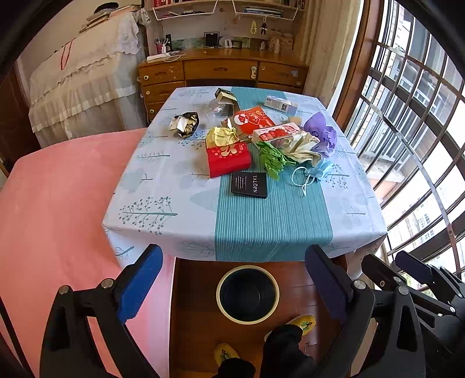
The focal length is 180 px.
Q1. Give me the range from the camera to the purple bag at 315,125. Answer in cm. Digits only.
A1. 46.3

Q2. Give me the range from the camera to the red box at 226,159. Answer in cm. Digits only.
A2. 36.9

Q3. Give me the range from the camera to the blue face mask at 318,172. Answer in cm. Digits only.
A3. 37.0

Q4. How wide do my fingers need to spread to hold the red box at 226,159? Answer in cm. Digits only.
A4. 5.9

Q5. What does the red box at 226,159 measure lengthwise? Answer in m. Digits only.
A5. 0.090

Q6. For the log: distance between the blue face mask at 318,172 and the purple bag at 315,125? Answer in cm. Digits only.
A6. 19.1

